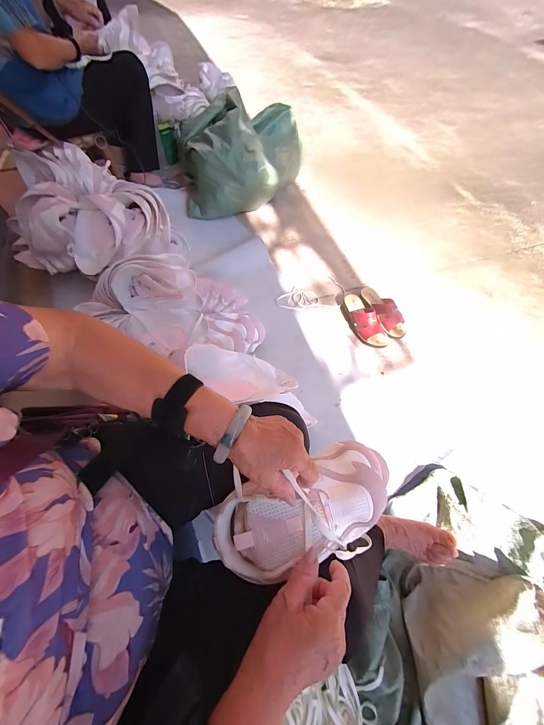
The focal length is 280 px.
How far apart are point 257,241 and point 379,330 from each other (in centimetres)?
59.1

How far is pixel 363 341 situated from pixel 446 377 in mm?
283

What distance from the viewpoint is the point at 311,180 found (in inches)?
52.97

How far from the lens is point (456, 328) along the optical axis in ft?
3.189

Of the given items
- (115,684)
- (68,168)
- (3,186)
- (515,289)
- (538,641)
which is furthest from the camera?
(3,186)

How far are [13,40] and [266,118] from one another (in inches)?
34.29

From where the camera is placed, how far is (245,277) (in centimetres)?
104.1

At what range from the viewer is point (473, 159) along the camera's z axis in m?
1.590

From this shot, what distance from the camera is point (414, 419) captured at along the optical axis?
0.838m

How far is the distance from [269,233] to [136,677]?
1.270 meters

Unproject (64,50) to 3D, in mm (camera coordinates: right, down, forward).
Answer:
(-654, -984, 877)

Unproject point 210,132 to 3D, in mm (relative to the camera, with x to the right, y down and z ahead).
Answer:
(-235, -874, 1057)

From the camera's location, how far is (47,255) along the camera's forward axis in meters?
0.835

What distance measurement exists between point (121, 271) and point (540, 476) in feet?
4.041

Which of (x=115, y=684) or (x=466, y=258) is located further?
(x=466, y=258)

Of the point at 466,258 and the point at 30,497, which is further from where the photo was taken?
the point at 466,258

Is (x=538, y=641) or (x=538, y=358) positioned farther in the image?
(x=538, y=358)

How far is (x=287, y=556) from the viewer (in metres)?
0.314

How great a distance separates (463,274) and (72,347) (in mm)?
1350

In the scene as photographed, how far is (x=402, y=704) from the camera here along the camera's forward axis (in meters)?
0.524

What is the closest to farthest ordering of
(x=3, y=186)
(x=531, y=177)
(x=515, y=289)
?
(x=515, y=289) → (x=3, y=186) → (x=531, y=177)

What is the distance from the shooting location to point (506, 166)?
1.557 meters

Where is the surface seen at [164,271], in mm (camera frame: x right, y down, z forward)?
(-286, -241, 737)
